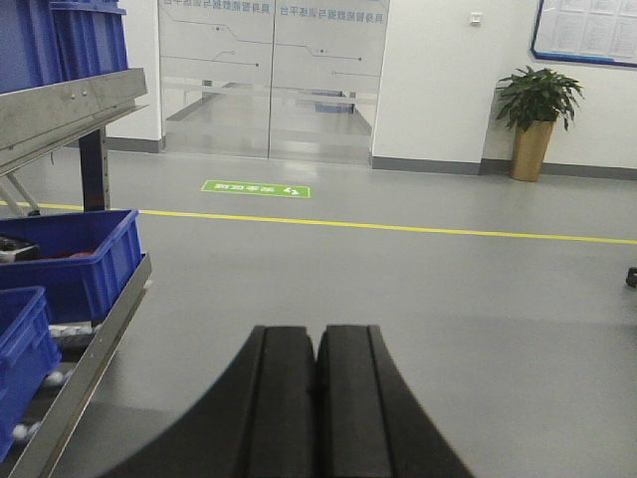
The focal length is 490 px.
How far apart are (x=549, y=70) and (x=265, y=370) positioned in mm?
4498

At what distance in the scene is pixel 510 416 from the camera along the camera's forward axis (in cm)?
146.8

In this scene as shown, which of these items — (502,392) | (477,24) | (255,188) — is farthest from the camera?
(477,24)

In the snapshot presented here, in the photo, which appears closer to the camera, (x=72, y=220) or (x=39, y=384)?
(x=39, y=384)

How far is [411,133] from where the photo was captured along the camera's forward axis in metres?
4.207

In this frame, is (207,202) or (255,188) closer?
(207,202)

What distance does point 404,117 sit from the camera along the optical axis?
4.166 metres

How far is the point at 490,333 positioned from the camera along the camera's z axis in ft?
6.229

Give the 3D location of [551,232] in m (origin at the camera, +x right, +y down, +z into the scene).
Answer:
(1.480, 0.096, 3.034)

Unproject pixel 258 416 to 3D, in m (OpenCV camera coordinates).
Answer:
(-0.010, 0.037, 0.090)

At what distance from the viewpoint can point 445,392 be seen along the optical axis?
1.545m

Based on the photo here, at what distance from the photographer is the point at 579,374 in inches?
66.45

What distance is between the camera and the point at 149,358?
159.0cm

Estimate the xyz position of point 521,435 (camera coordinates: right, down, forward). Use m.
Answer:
(0.594, 0.624, 1.399)

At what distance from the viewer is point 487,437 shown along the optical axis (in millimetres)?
1381

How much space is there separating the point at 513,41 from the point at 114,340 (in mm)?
4156

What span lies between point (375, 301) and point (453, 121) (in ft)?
8.529

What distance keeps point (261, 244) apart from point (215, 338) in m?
0.863

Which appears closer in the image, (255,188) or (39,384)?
(39,384)

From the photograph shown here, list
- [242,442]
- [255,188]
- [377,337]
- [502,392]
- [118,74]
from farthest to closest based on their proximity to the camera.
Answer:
[255,188] > [502,392] > [118,74] > [377,337] > [242,442]

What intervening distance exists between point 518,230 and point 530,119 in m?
1.456

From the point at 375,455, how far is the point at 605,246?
10.713 feet

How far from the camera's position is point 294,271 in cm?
226.2
